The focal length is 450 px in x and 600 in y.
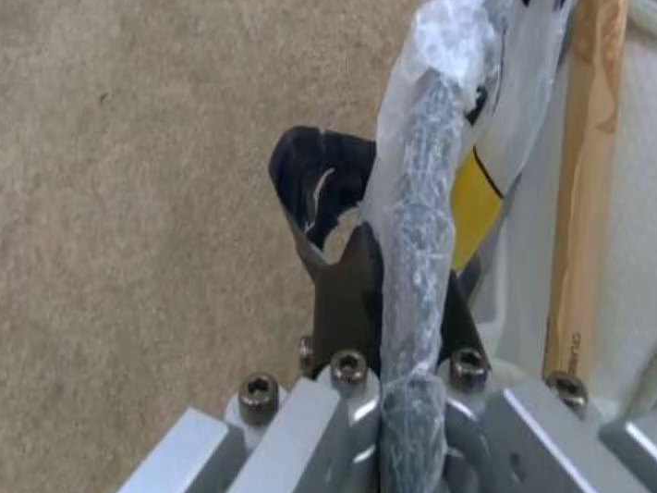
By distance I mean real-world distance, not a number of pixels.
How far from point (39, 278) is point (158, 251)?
0.089 m

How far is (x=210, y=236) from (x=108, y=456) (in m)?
0.139

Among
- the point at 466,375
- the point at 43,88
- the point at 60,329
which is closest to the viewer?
the point at 466,375

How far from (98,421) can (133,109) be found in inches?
7.40

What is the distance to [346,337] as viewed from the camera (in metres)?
0.109

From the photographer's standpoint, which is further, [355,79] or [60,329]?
[355,79]

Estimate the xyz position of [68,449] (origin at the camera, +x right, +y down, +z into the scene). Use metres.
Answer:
(-0.184, 0.108, 0.319)

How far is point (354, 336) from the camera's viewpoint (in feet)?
0.356

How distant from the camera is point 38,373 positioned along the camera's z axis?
0.329m

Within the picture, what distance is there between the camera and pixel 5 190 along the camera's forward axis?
1.176 feet

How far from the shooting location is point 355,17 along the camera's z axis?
0.409 metres

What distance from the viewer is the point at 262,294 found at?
0.349 metres

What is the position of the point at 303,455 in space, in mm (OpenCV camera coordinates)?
(-4, 26, 73)

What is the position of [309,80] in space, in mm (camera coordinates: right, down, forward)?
(-16, -107, 393)

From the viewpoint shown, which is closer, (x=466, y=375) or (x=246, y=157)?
(x=466, y=375)

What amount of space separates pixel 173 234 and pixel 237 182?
0.059m

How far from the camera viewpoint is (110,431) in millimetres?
322

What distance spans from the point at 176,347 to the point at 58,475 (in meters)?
0.102

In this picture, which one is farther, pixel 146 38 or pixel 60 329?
pixel 146 38

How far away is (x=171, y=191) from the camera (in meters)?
0.364

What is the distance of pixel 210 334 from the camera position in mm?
341

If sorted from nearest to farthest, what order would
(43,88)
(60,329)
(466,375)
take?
(466,375) < (60,329) < (43,88)

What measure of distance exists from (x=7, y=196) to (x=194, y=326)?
169mm
